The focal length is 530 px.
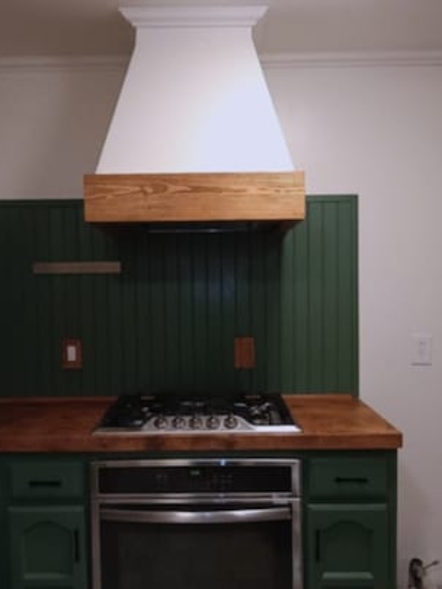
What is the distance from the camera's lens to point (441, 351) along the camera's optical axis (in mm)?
2478

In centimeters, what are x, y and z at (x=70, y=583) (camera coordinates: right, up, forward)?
(-54, -105, 186)

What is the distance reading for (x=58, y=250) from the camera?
98.2 inches

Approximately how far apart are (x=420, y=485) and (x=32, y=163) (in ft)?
7.72

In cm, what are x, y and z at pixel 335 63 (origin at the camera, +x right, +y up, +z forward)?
(52, 105, 249)

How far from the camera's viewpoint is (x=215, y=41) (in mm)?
2132

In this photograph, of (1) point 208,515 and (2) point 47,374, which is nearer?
(1) point 208,515

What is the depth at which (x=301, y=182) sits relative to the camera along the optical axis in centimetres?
191

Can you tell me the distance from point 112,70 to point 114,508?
1.92 meters

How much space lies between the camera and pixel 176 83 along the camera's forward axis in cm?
210

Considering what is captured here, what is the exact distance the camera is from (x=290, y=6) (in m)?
2.08

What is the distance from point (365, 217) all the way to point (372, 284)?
12.2 inches

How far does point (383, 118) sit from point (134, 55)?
1.15 m

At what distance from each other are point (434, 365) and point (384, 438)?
0.76 metres

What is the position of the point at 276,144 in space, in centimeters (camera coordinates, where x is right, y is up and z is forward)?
(21, 56, 204)

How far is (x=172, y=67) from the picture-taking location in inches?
83.1

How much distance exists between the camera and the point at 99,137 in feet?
8.25

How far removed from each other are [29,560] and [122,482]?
17.6 inches

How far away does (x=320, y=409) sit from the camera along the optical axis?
2.24 meters

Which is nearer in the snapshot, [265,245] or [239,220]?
[239,220]
